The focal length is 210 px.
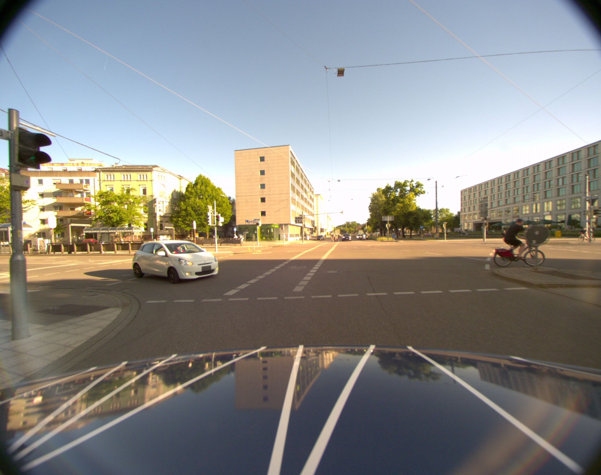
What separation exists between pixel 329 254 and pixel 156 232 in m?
45.0

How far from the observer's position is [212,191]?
48.2 metres

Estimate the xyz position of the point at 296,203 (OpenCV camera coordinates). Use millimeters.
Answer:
(-1452, -9955, 57355)

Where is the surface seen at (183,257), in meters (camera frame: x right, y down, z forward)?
(-4.28, 0.65, 7.67)

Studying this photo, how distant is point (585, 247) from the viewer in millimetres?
16921

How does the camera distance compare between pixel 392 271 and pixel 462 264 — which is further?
pixel 462 264

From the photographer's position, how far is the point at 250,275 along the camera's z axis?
897 centimetres

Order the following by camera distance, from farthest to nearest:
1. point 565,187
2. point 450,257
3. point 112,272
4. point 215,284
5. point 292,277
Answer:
point 565,187 > point 450,257 > point 112,272 > point 292,277 > point 215,284

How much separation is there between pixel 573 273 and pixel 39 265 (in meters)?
26.7

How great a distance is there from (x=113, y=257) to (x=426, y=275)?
22126 mm

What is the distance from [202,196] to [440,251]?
49.2 metres

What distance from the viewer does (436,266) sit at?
9539mm

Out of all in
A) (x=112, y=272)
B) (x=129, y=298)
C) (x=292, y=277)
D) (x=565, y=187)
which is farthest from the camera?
(x=565, y=187)

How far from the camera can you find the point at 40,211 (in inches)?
1743

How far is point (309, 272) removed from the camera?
9111 millimetres

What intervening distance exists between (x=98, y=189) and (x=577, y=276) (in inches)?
2565

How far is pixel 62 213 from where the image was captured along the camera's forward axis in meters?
43.1

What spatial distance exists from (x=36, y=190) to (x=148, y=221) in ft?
76.4

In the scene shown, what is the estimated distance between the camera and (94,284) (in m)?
8.10

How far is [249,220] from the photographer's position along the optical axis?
48.0m

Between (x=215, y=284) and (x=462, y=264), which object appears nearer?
(x=215, y=284)

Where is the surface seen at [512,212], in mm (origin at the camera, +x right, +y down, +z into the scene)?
(77310, -10055, 77560)

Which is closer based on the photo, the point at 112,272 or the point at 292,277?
the point at 292,277
